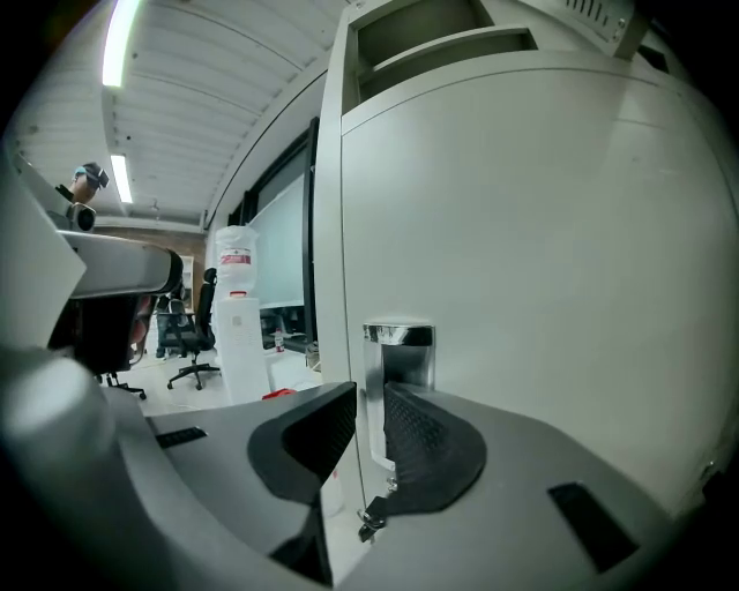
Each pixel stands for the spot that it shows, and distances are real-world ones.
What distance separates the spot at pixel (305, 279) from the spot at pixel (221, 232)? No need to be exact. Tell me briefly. Best guess: 67 cm.
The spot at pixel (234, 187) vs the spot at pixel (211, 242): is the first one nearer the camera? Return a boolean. True
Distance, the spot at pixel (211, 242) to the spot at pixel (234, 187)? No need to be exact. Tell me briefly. approx 116 cm
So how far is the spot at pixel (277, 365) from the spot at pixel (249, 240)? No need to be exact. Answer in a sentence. It comes to 87 cm.
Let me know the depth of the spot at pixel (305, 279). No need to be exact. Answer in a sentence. The spot at pixel (305, 279) sits about 121 cm away.
